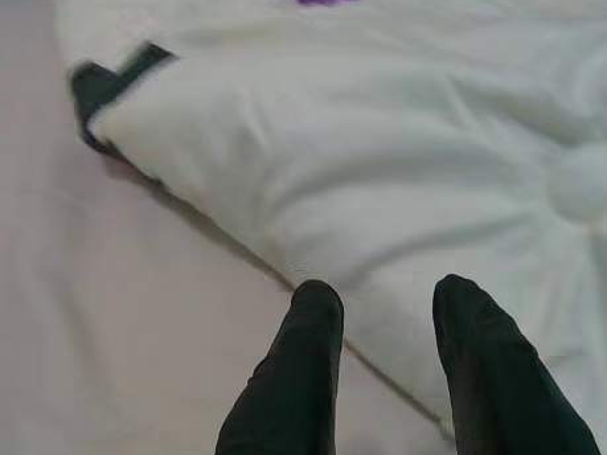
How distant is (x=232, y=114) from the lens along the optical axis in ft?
0.994

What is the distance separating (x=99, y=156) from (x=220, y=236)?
0.521 ft

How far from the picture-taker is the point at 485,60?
0.290 metres

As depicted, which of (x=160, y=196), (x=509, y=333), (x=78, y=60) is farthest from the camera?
(x=78, y=60)

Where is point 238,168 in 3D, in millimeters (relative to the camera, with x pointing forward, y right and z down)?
(305, -36, -32)

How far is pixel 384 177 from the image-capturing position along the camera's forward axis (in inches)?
10.59

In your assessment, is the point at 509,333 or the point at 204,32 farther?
the point at 204,32

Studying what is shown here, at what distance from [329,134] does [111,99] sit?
0.206m

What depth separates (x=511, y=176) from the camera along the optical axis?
26.2cm

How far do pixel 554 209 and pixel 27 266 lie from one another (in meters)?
0.340

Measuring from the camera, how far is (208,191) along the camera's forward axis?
32.9 cm

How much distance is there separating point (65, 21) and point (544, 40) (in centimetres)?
48.1

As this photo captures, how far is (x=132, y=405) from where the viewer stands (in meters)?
0.292

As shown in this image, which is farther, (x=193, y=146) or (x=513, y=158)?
(x=193, y=146)

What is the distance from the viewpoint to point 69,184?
0.438 metres

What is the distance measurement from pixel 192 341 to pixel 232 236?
71mm

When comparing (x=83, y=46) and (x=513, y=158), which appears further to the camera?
(x=83, y=46)

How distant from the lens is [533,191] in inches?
10.29

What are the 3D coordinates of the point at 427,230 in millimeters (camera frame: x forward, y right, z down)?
(255, 59, 2)

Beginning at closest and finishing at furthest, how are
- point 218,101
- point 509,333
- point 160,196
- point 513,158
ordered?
point 509,333
point 513,158
point 218,101
point 160,196

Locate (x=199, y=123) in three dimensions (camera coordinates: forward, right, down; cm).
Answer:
(32.0, -6.1, -6.0)

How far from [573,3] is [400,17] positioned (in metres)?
0.134

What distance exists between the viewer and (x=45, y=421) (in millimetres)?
296
